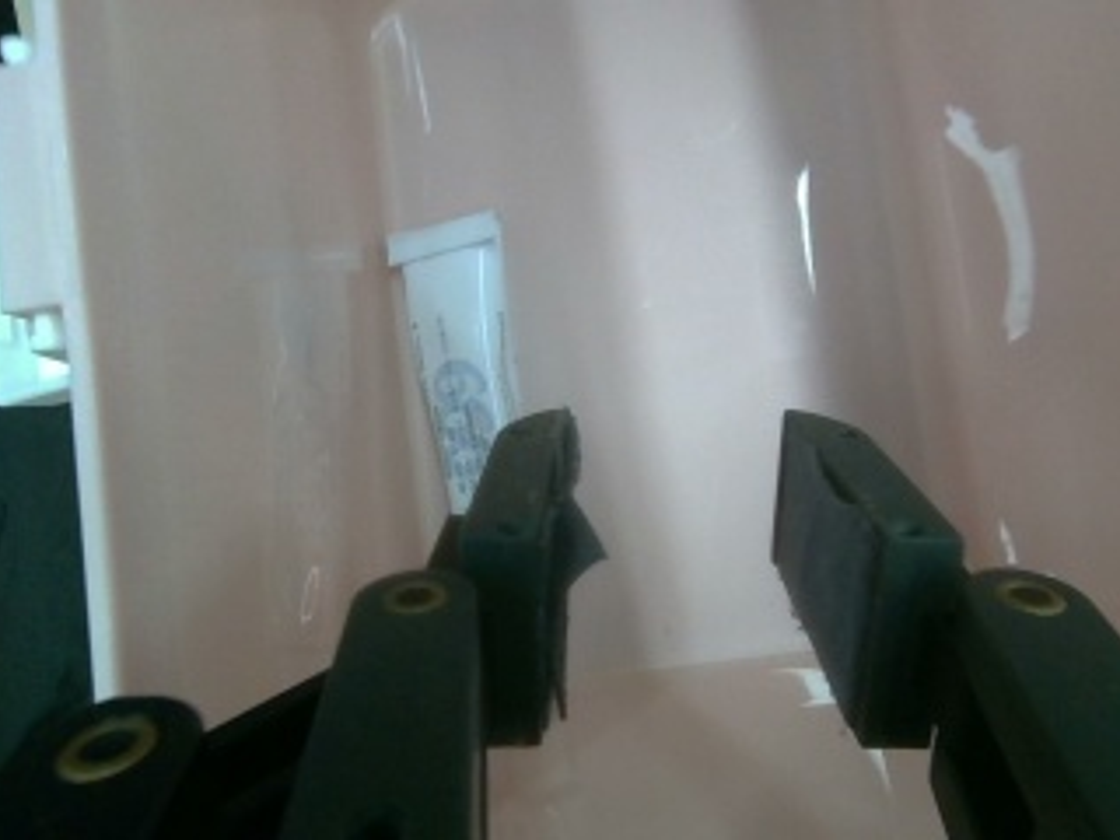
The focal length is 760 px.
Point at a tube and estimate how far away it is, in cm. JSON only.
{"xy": [456, 358], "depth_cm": 19.3}
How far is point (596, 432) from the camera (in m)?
0.21
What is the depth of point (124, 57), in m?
0.11
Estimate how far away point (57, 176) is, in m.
0.09
